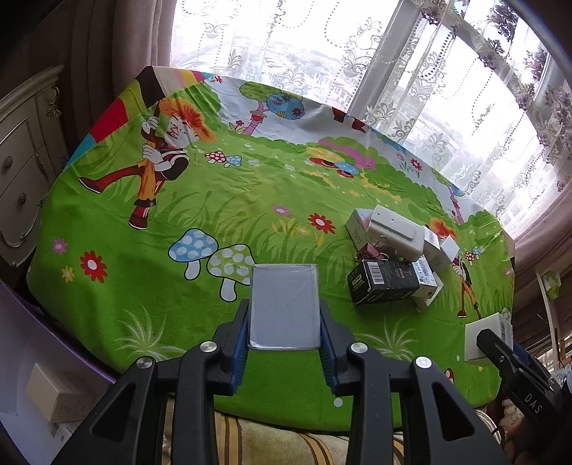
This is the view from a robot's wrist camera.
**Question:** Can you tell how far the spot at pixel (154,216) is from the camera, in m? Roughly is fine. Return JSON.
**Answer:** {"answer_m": 0.23}

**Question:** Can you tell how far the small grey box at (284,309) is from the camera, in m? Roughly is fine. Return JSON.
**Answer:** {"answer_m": 0.10}

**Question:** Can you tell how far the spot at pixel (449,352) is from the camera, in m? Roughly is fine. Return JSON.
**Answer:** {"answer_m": 0.23}

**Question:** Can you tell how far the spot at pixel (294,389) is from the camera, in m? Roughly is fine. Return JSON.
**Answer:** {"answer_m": 0.17}

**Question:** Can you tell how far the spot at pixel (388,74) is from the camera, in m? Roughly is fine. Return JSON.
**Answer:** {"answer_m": 0.41}

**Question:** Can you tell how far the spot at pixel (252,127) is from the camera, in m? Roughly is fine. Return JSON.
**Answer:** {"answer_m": 0.42}

